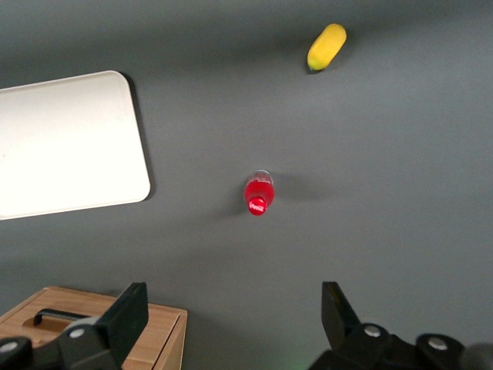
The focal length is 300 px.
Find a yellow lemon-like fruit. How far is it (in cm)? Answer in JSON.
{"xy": [331, 40], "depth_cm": 50.8}
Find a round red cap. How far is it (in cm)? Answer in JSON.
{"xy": [257, 206], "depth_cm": 42.5}
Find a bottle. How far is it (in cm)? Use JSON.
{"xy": [259, 189], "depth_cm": 47.5}
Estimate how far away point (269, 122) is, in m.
0.584
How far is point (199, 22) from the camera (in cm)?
55.3
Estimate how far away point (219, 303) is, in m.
0.670
